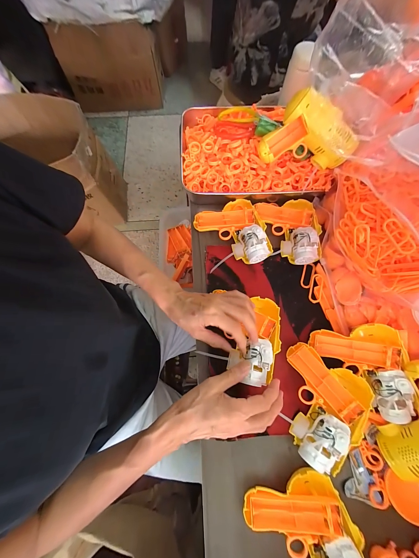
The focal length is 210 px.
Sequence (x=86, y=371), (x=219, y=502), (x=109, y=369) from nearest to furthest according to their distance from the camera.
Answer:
(x=86, y=371), (x=109, y=369), (x=219, y=502)

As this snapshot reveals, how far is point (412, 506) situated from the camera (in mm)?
277

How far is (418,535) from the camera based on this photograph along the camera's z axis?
28.0 cm

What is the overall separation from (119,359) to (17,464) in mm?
129

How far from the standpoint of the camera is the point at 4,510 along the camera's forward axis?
0.544 feet

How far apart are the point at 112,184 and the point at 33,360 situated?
119.9 centimetres

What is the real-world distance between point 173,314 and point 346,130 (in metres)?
0.399

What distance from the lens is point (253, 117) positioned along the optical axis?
16.58 inches

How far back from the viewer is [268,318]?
33.9cm

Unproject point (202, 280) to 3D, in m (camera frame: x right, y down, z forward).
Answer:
(-0.012, 0.003, 0.400)

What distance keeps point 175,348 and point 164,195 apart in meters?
1.085

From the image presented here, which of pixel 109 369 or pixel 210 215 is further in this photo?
pixel 210 215

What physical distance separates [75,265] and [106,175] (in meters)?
1.066

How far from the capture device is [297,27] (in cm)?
70.4

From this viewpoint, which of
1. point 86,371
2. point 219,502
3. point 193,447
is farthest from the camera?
point 193,447

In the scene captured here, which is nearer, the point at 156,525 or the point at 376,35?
the point at 376,35

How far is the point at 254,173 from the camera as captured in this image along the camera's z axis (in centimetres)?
41.2

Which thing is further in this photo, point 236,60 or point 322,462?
point 236,60

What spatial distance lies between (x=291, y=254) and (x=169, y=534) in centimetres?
59.0

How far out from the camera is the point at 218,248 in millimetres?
421

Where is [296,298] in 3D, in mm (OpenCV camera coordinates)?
(160, 37, 391)

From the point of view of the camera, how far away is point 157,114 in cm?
153.3

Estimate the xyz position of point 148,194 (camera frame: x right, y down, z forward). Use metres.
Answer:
(-0.379, -0.530, 1.324)
